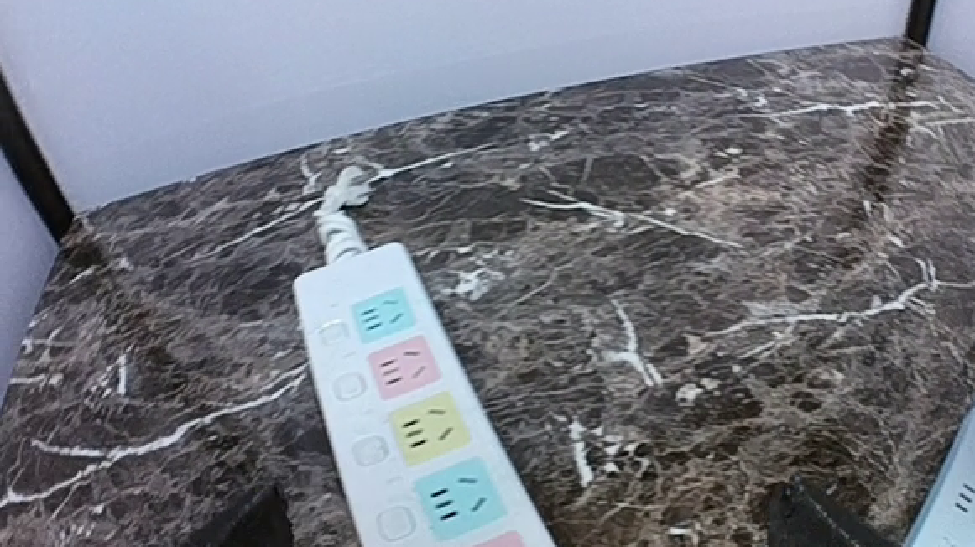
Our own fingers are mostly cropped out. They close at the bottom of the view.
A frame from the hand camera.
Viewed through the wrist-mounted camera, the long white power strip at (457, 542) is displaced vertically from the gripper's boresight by 13.1 centimetres down.
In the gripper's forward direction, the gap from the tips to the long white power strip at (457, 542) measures 8.3 centimetres.
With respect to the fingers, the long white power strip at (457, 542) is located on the left.
